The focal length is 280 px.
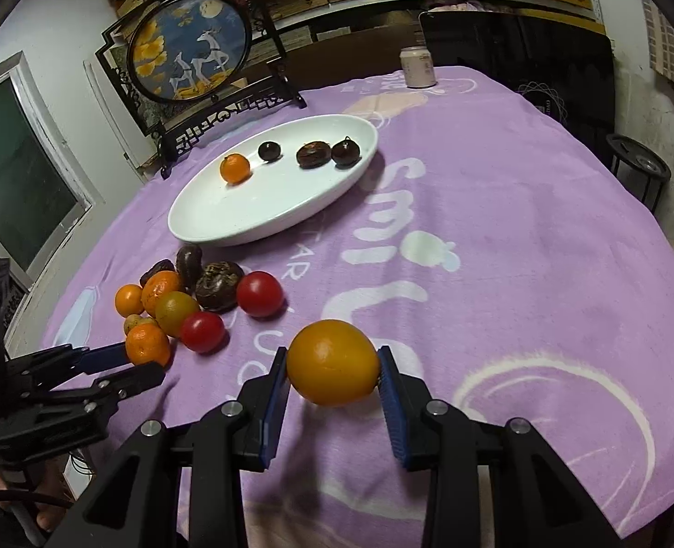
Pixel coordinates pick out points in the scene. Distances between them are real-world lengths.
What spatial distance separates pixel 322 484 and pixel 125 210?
2.269 ft

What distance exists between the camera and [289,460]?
0.12 metres

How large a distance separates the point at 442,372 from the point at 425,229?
10.7 centimetres

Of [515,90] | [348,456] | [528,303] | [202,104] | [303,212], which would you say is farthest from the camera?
[202,104]

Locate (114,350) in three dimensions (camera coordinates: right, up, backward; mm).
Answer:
(-179, -59, -170)

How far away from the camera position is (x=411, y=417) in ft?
0.24

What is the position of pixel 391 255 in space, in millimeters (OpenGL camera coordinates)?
(37, 13, -192)

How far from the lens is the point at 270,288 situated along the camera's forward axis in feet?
0.59

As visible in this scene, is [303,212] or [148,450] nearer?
[148,450]

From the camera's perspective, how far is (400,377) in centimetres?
9.2

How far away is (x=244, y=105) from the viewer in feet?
1.96

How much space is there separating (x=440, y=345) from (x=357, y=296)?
0.204ft

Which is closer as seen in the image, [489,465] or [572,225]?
[489,465]

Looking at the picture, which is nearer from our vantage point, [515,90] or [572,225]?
[572,225]

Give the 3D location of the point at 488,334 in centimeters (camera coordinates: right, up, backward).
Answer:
(8.1, -3.2, -13.4)

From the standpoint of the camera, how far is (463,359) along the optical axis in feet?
0.42

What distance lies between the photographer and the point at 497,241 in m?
0.17

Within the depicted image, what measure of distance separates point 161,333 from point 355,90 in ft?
2.08

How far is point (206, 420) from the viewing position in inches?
2.62

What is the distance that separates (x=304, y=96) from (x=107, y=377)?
0.76 m

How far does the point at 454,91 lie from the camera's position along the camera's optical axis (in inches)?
15.75

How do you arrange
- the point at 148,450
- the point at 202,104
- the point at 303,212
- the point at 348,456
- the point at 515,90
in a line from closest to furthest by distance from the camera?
1. the point at 148,450
2. the point at 348,456
3. the point at 303,212
4. the point at 515,90
5. the point at 202,104

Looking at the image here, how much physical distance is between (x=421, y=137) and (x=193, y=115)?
0.58m
